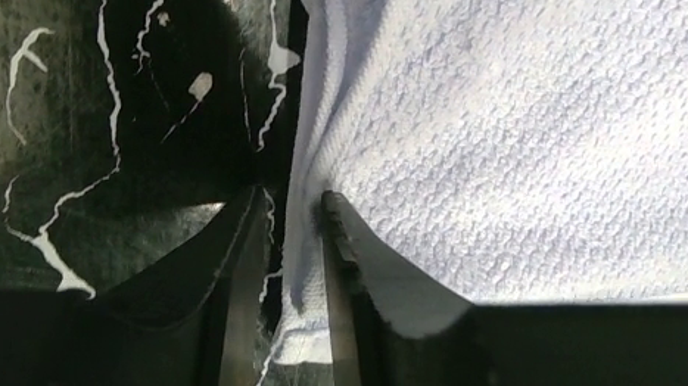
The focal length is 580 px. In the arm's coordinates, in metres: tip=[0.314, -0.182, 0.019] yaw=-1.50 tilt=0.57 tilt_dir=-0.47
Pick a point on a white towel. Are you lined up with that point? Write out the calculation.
White towel: at (535, 89)
Spot straight below the gripper: (292, 206)
Offset right in the picture ≈ 0.060 m
Offset up in the picture ≈ 0.030 m
Picture right, in the arm's axes = (cos(yaw), sin(yaw)) = (cos(-1.50), sin(-1.50)) = (0.071, -0.997)
Picture up, in the arm's axes = (-sin(yaw), cos(yaw)) = (0.997, 0.071)
Move = offset right × picture right + offset up × picture up = 0.060 × (0.071, -0.997) + 0.030 × (0.997, 0.071) = (0.034, -0.058) m
Goal = tip + move = (0.314, -0.182) + (0.034, -0.058) = (0.348, -0.240) m
Length of the move = √(0.034² + (-0.058)²) = 0.067 m
Lined up (within 0.02 m)? 0.067 ≥ 0.02, so no
